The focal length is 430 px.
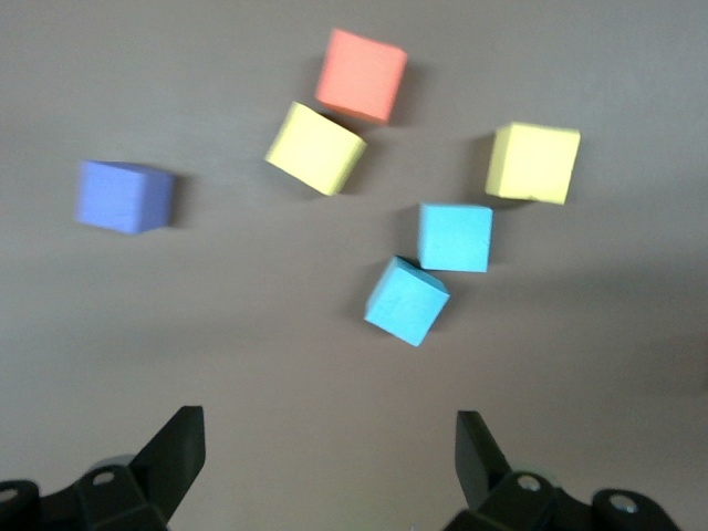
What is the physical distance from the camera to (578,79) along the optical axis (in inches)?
16.16

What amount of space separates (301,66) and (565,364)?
0.424m

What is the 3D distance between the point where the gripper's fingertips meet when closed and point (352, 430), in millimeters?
370

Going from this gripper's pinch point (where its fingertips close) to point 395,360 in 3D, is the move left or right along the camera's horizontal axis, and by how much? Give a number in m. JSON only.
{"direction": "right", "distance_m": 0.053}

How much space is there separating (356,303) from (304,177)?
0.156 meters

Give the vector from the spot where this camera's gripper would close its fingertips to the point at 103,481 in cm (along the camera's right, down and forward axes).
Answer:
(-5.1, -1.1, -6.2)

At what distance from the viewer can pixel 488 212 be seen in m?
0.385

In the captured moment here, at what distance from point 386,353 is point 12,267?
1.460 feet

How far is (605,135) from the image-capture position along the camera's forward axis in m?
0.420

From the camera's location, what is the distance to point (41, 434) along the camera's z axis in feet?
1.777

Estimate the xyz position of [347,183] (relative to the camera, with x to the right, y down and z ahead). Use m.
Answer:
(-0.010, -0.091, 0.448)

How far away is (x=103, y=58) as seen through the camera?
436mm

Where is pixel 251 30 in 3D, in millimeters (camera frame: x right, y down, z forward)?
(-105, -238, 421)

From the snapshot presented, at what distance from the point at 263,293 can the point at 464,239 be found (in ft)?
0.746

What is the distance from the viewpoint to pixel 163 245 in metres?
0.476

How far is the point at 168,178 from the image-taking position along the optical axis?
0.453 m

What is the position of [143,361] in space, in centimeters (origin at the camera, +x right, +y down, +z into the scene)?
(-25.6, 10.9, 51.0)

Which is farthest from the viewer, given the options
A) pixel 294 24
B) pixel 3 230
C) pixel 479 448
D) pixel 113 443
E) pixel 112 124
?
pixel 113 443

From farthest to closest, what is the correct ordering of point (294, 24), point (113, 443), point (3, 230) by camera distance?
1. point (113, 443)
2. point (3, 230)
3. point (294, 24)

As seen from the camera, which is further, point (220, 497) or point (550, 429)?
point (220, 497)

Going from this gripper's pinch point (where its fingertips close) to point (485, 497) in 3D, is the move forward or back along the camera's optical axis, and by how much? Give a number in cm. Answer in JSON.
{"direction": "back", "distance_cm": 5.0}

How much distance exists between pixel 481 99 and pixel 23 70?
47.3 cm

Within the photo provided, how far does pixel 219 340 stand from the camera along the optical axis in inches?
19.55

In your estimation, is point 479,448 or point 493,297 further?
point 493,297

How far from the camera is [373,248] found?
1.513 feet

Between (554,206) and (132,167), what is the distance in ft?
1.421

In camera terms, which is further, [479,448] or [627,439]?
[627,439]
